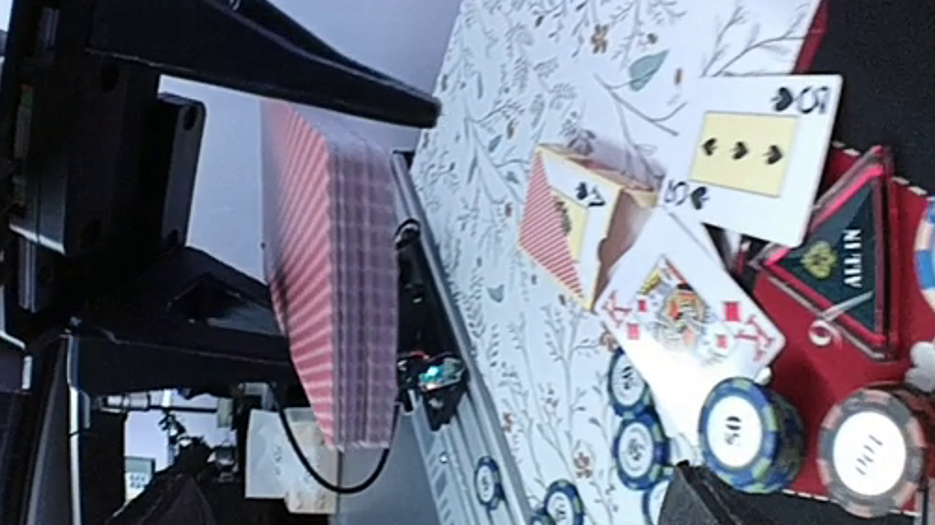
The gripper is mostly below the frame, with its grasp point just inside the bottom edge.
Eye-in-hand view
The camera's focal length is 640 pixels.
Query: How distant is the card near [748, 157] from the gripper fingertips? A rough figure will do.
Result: approximately 19 cm
